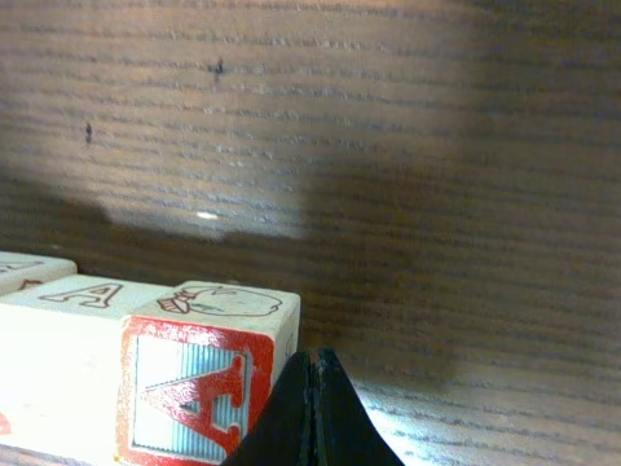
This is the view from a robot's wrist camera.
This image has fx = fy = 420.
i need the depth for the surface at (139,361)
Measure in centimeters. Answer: roughly 7.9 cm
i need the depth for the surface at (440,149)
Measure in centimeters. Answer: roughly 9.5 cm
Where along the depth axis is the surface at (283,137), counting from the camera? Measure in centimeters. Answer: roughly 10.0 cm
